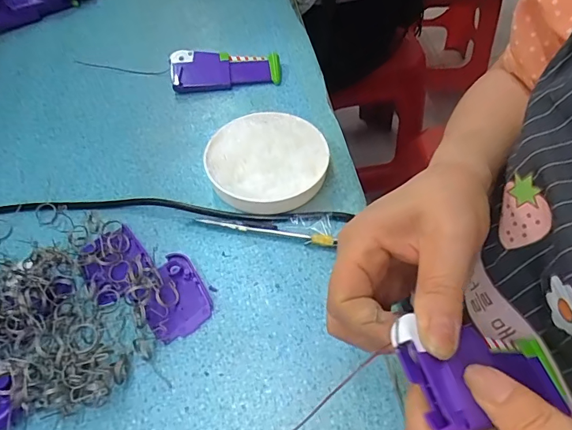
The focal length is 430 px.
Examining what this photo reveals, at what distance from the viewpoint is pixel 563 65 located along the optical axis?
0.257m

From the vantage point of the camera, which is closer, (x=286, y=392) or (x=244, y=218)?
(x=286, y=392)

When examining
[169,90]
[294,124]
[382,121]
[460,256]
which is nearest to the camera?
[460,256]

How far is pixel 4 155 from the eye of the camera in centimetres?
42.4

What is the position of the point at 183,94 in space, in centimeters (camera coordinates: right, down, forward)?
(-11.0, -12.9, 46.4)

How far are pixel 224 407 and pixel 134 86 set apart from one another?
1.160 feet

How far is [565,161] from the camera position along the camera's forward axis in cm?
23.3

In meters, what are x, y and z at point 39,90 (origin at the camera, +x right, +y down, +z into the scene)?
(-0.273, -0.137, 0.475)

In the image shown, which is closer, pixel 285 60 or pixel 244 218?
pixel 244 218

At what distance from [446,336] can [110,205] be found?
30.4cm

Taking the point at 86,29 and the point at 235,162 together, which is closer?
the point at 235,162

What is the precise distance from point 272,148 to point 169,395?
0.714 feet

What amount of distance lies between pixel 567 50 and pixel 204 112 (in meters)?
0.318

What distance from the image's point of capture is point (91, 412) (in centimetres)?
28.9

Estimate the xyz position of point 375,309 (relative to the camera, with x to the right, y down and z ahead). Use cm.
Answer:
(4.3, 4.6, 21.3)

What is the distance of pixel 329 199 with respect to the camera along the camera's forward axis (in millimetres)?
378

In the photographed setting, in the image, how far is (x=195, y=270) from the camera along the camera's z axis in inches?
13.59

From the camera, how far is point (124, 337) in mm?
318

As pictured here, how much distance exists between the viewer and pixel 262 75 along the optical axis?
0.480m

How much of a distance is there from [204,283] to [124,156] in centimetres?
16.5

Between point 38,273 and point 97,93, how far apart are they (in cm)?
24.1

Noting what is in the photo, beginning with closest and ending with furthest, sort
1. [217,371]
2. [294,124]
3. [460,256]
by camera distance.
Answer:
[460,256], [217,371], [294,124]

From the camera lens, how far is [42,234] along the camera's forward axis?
14.68 inches
